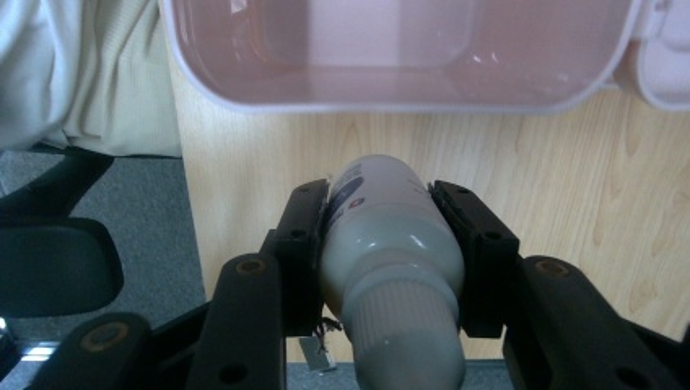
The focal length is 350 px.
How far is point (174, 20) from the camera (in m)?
0.11
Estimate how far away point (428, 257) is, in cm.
7.4
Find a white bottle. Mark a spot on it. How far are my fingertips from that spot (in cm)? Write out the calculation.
Where the fingertips would meet: pixel (372, 221), depth ≈ 11.2 cm
White bottle: pixel (391, 272), depth ≈ 6.7 cm
Forward = object depth − fingertip depth = 6.7 − 11.2 = -4.5 cm
Right of the fingertips ≈ 0.0 cm
Down from the fingertips ≈ 0.6 cm
Straight-line distance = √(forward² + right² + down²) = √((-4.5)² + 0.0² + 0.6²) = 4.5 cm
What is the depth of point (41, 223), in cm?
26.9
